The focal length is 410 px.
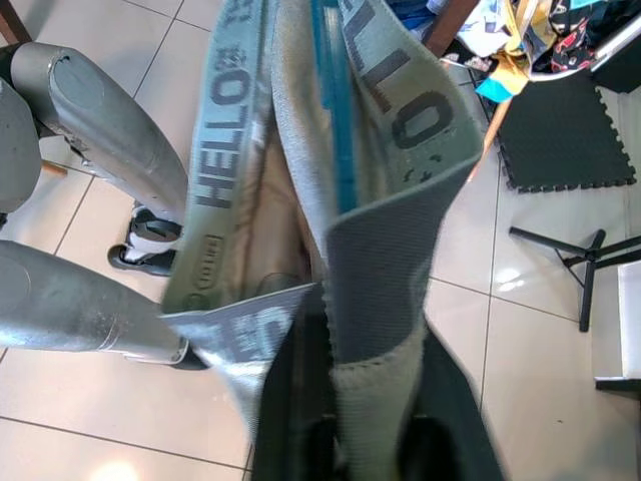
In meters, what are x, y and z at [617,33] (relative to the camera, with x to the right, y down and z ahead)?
(0.574, -0.381, 0.784)

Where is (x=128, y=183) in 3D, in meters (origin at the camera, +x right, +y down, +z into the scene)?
(-0.262, -0.065, 0.551)

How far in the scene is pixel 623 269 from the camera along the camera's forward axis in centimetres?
106.1

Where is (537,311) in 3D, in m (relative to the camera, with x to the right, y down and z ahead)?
(0.578, 0.213, 1.074)

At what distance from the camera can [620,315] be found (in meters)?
1.028

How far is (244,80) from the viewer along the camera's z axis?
0.459ft

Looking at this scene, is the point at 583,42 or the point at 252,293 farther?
the point at 583,42

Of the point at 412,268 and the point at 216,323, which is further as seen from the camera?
the point at 216,323

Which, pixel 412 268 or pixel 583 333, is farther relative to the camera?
pixel 583 333

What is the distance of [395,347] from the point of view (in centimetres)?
6.3

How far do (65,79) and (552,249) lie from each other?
3.903 feet

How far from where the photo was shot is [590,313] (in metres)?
1.097

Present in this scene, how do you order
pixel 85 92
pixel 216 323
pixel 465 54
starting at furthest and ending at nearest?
pixel 465 54, pixel 85 92, pixel 216 323

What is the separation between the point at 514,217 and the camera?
115.4cm

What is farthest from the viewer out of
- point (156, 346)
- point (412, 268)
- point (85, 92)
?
point (156, 346)

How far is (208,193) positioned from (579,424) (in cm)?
119.9

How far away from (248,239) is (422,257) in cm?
7.8

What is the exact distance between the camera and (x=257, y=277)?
0.126 m

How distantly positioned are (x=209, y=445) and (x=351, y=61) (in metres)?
0.937

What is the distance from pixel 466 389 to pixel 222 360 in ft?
0.254

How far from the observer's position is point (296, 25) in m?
0.118

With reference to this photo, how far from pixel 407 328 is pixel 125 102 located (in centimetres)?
50.0

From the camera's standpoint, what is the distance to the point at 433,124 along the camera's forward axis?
0.269 ft
